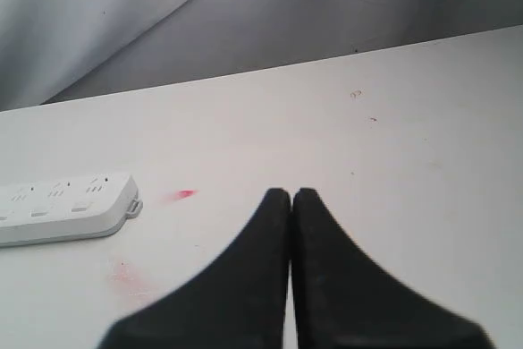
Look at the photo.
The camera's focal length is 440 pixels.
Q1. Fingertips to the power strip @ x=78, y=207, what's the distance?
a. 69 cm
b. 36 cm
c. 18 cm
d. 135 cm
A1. b. 36 cm

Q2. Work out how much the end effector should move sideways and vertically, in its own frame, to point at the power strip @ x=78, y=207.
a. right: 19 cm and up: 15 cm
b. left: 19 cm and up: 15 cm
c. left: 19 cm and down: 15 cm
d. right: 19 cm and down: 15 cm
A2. c. left: 19 cm and down: 15 cm

